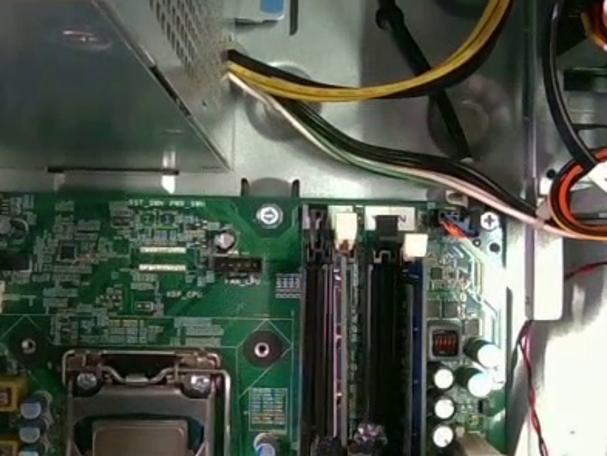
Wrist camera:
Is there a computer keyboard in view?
No, there isn't.
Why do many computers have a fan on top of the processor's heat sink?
The fan blows air over the heat sink to carry heat away from the processor.
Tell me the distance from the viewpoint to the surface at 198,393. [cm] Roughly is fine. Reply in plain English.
The surface at 198,393 has a depth from the camera of 20 centimeters.
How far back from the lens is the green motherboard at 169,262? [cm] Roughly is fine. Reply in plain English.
The camera is separated from the green motherboard at 169,262 by 20 centimeters.
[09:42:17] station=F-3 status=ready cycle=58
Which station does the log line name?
The log line names station F-3.
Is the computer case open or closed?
The case is open, with its inside parts showing.
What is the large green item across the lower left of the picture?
A computer motherboard.
